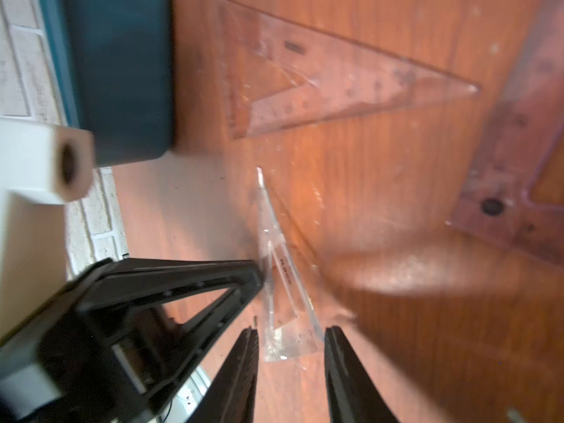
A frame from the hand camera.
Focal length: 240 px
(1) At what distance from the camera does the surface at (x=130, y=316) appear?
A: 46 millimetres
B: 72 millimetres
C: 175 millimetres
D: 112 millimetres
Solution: D: 112 millimetres
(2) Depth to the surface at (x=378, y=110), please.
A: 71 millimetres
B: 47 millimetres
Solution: A: 71 millimetres
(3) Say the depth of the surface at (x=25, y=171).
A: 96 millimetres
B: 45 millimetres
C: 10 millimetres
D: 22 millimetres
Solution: A: 96 millimetres
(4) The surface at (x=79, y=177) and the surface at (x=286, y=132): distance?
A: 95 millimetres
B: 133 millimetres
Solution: A: 95 millimetres
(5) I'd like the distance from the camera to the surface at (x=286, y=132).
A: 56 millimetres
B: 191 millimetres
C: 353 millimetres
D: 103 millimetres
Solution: D: 103 millimetres
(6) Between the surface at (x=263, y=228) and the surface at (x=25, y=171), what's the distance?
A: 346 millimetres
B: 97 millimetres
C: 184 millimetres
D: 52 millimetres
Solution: B: 97 millimetres
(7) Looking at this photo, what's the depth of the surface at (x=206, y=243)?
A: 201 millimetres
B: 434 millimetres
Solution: A: 201 millimetres
